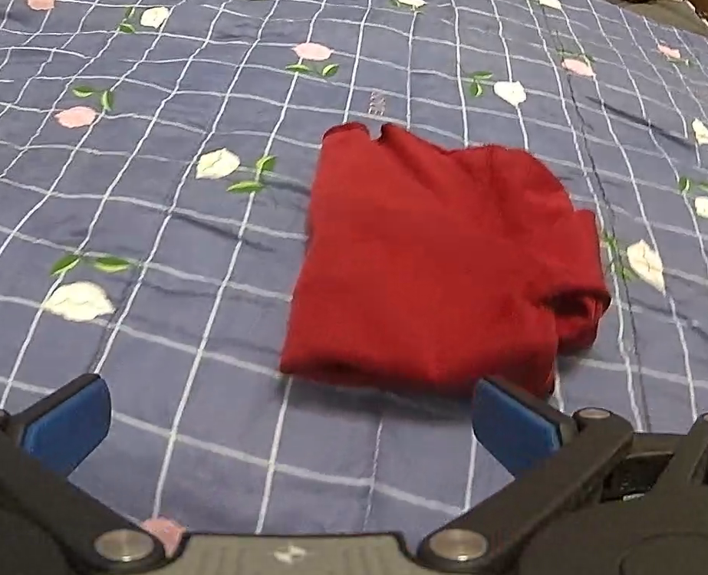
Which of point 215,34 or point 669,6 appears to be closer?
point 215,34

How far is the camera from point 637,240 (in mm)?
566

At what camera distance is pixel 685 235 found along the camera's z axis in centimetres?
58.0

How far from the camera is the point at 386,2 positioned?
805 mm

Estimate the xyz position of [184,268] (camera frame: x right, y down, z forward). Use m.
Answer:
(-0.146, -0.015, 0.481)

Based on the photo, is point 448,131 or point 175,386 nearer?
point 175,386

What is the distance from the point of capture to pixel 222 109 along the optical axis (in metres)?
0.621

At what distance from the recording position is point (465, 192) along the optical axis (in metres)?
0.507

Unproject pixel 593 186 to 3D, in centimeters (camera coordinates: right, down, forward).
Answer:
(27.8, -11.0, 61.1)

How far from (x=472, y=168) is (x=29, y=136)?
0.489 meters

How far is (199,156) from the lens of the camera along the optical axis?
56.9 cm

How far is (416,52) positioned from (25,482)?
758 mm

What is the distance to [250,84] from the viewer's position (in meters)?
0.653

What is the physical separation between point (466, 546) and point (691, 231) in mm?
655

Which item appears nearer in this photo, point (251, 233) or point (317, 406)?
point (317, 406)

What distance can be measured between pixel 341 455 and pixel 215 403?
10.1 cm

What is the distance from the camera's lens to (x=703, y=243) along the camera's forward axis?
1.893 feet
